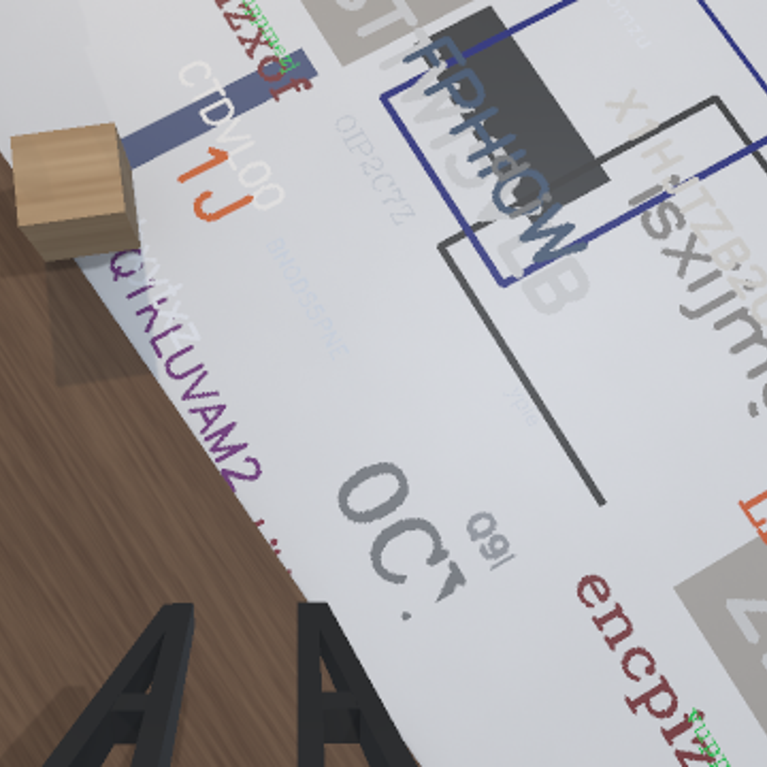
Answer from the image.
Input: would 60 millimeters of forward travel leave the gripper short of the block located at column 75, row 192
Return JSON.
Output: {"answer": true}
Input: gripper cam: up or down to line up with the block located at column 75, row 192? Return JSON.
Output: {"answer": "up"}
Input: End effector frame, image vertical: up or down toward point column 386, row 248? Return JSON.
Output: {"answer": "up"}
